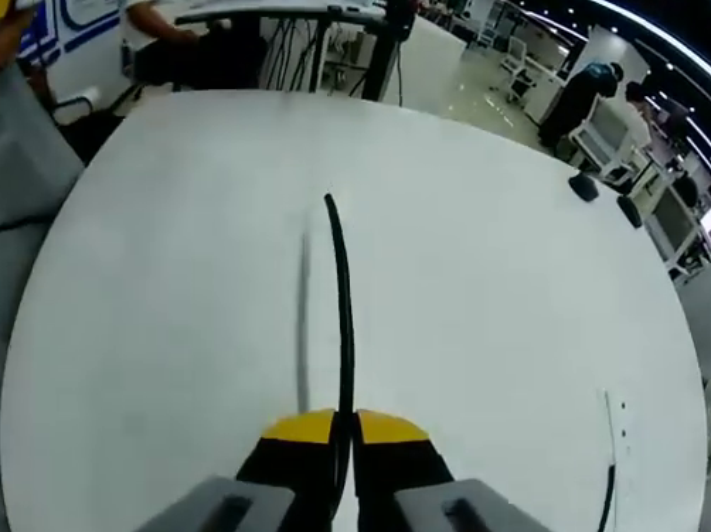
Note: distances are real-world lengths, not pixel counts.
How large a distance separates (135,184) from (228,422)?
24.0cm

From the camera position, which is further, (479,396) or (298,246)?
(298,246)

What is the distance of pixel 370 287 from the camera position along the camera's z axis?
22.3cm

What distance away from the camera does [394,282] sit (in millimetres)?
232

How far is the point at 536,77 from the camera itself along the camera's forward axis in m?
2.788

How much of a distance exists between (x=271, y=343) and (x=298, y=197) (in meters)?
0.136

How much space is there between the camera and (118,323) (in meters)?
0.158

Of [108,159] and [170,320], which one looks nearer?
[170,320]

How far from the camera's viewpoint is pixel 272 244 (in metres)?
0.226

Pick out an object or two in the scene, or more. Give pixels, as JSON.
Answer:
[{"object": "black cable", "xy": [343, 307]}]

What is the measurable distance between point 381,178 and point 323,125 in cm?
11.4

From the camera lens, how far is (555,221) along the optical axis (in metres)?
0.358

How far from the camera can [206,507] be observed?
4.5cm

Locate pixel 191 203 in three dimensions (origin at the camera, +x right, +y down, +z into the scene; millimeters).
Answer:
(-143, -57, 231)

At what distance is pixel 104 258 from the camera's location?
0.592 feet

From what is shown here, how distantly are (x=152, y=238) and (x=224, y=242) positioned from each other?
0.066 meters

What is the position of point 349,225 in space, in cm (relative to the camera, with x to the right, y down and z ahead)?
(-0.5, -3.5, 25.4)

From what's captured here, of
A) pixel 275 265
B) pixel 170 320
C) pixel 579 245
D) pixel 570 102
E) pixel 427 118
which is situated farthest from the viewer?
pixel 570 102
